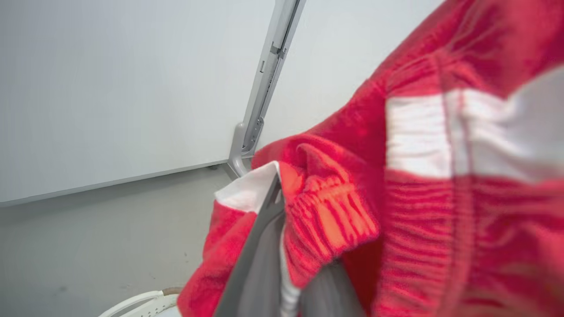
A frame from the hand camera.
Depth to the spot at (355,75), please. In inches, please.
Somewhere near 21.7 inches.
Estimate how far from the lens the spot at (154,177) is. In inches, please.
Its depth is about 28.6 inches.
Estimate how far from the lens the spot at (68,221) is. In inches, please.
Roughly 20.6 inches from the viewpoint.
